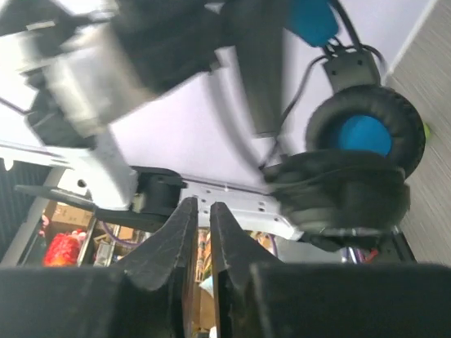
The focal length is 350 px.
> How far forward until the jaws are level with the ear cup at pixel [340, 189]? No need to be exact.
4 centimeters
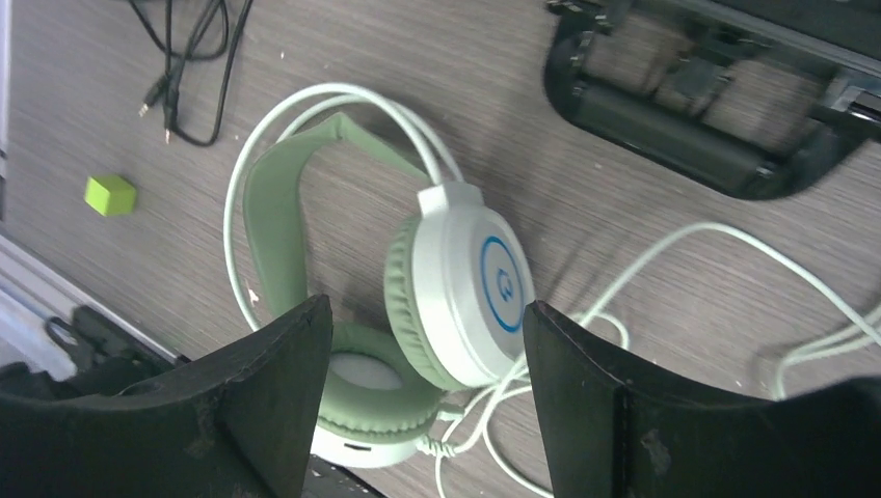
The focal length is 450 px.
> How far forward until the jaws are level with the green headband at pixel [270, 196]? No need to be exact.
14 centimeters
